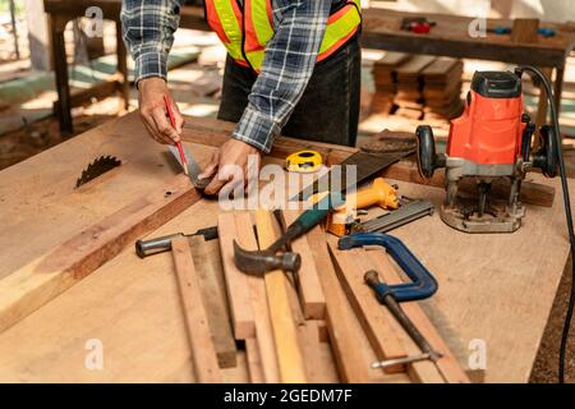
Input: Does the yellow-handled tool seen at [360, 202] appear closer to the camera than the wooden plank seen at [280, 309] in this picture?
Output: No
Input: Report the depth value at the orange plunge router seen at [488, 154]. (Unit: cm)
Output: The orange plunge router seen at [488, 154] sits about 200.7cm away.
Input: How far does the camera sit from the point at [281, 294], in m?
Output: It's about 1.791m away.
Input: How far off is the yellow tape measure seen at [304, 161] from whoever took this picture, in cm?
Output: Its depth is about 233.4cm.
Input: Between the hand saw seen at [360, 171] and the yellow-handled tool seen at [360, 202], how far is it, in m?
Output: Best guess: 0.128m.
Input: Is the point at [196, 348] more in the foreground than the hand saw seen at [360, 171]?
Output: Yes
